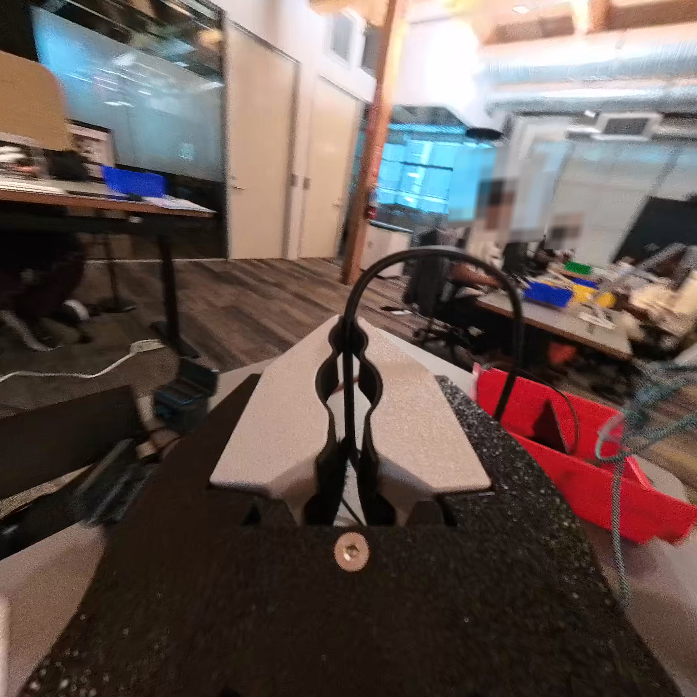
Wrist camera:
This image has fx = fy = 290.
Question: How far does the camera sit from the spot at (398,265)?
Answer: Measured from the camera, the spot at (398,265) is 4.93 m away.

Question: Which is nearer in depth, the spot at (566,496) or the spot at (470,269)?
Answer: Comparing the spot at (566,496) and the spot at (470,269), the smaller distance from the camera belongs to the spot at (566,496).

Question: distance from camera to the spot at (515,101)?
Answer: The spot at (515,101) appears at a camera distance of 4.33 m.

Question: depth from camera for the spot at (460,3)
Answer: Relative to the camera, the spot at (460,3) sits at a depth of 3.33 m.

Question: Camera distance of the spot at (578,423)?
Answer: The distance from the camera to the spot at (578,423) comes out to 0.56 m.

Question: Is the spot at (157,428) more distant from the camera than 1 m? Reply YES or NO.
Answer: NO.

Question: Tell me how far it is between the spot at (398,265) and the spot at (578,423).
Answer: A straight line from the spot at (398,265) to the spot at (578,423) would be 4.66 m long.

